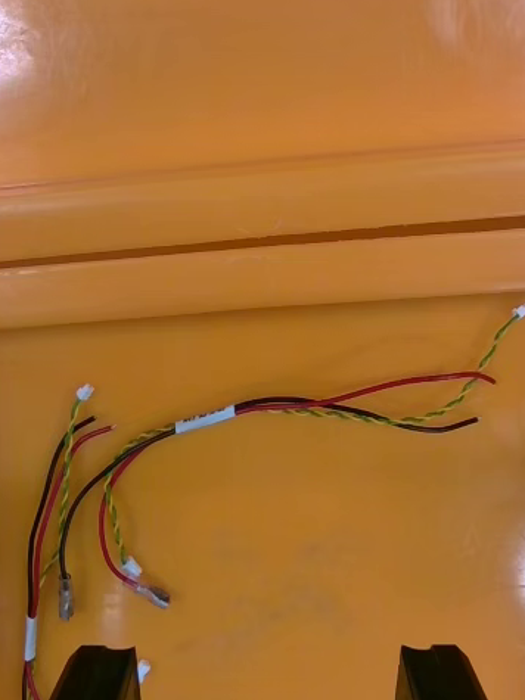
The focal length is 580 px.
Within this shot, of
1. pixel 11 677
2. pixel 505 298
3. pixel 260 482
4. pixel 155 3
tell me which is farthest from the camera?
pixel 11 677

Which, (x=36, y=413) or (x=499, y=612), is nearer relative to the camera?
(x=36, y=413)

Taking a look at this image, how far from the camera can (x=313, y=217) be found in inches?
5.52

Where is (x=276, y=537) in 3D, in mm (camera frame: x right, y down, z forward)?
(6, 77, 235)

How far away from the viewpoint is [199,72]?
0.19 m

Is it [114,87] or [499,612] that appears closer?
[114,87]

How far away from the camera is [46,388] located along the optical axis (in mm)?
221

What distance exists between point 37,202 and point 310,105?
9.7 cm

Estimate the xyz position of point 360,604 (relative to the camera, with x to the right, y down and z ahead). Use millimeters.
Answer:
(42, 110, 244)

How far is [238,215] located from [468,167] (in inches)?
2.15

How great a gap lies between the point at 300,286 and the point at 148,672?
0.20 metres

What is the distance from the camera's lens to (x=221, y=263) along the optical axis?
0.469ft

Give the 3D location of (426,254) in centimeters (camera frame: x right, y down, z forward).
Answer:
(4.0, -2.3, 14.2)

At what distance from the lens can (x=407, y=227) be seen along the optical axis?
0.460ft

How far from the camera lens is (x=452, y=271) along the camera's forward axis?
14.3cm

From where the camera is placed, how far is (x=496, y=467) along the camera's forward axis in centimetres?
22.5

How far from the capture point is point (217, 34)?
0.617ft

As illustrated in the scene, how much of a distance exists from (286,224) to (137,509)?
144 mm

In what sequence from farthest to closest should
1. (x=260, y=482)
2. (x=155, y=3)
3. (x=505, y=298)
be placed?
(x=260, y=482) > (x=505, y=298) > (x=155, y=3)

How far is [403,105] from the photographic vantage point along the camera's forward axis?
0.631 ft

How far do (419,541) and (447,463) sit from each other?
0.04 metres

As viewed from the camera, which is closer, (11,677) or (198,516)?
(198,516)

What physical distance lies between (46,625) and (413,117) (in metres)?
0.25
